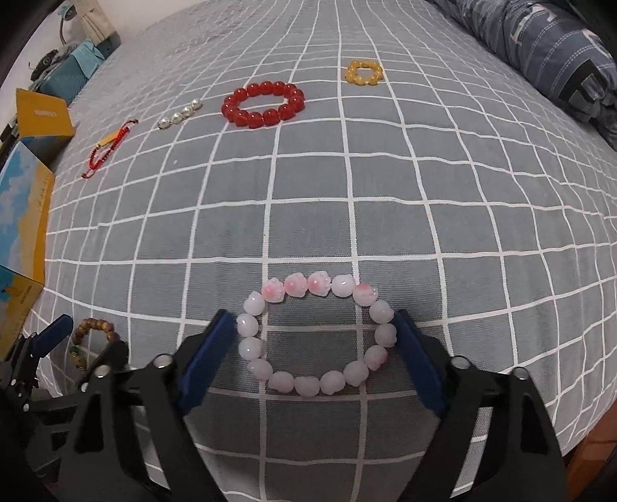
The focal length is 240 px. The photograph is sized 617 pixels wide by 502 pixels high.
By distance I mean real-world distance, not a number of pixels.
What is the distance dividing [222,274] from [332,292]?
6.2cm

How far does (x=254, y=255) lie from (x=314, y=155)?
0.260 ft

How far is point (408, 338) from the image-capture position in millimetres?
91

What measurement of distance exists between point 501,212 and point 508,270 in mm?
43

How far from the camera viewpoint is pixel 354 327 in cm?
11.4

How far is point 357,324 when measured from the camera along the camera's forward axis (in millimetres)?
114

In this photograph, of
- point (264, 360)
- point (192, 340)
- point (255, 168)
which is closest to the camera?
point (192, 340)

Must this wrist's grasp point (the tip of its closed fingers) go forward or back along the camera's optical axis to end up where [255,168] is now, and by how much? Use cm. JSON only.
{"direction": "forward", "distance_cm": 2.3}

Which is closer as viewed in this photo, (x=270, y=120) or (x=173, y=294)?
(x=173, y=294)

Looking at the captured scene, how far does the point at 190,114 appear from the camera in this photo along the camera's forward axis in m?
0.189

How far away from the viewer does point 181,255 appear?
0.434 feet

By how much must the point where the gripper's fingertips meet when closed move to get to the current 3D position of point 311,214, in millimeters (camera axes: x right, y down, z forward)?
(-3, -58, 9)

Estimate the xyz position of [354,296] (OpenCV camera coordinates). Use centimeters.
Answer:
(2.0, 2.3, 11.6)

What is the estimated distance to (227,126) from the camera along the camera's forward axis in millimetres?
174

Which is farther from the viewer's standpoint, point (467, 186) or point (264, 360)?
point (467, 186)

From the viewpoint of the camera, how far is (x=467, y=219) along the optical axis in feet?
0.427

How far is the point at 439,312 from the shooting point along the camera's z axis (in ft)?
0.365

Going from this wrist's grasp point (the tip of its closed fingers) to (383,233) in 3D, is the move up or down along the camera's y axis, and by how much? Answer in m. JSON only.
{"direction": "up", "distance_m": 0.047}

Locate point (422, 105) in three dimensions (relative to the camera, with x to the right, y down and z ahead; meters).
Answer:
(0.098, -0.132, 0.171)

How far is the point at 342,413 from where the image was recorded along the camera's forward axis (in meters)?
0.095

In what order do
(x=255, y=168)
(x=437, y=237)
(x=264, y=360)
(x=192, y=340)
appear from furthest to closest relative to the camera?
(x=255, y=168) > (x=437, y=237) > (x=264, y=360) > (x=192, y=340)

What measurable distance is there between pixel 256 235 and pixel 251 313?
1.77 inches

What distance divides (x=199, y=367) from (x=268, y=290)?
0.055 metres

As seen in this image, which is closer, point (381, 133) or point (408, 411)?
point (408, 411)

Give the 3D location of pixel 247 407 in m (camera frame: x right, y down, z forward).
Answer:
(-0.034, 0.079, 0.098)

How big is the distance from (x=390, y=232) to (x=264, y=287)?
7.6 cm

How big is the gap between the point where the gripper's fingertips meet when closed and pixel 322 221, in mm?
54
